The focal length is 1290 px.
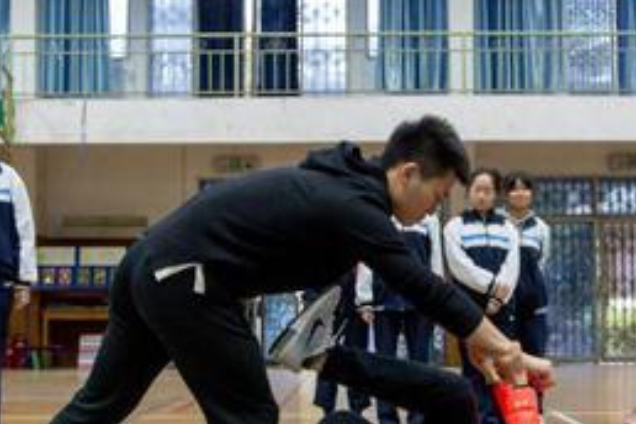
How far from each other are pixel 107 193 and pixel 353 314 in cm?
939

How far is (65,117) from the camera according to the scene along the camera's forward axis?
1350cm

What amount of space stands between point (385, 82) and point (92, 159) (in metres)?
3.71

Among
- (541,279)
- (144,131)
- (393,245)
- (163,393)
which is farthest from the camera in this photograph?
(144,131)

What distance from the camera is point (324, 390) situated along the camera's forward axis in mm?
6821

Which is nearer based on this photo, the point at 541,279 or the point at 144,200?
the point at 541,279

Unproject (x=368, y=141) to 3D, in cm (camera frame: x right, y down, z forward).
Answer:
(53, -74, 1345)

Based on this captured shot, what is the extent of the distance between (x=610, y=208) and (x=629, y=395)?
238 inches

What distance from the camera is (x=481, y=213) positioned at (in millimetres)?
6455

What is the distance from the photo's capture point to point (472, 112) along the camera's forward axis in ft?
43.6

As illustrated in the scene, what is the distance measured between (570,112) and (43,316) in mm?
6328

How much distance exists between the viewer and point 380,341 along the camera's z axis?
6.54 meters

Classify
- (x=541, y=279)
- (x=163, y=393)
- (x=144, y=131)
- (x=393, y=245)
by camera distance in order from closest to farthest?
(x=393, y=245)
(x=541, y=279)
(x=163, y=393)
(x=144, y=131)

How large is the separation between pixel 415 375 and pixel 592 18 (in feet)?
42.0

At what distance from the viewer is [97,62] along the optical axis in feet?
48.4

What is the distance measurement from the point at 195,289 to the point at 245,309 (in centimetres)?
19

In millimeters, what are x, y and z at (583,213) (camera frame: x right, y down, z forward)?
(3177, 15, 15292)

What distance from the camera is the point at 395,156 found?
9.15ft

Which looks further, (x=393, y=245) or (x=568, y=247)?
(x=568, y=247)

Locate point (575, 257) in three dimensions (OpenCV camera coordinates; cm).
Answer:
(309, 55, 1532)

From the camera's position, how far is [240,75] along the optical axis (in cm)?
1497

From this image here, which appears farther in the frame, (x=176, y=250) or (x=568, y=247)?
(x=568, y=247)

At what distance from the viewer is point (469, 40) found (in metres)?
14.5
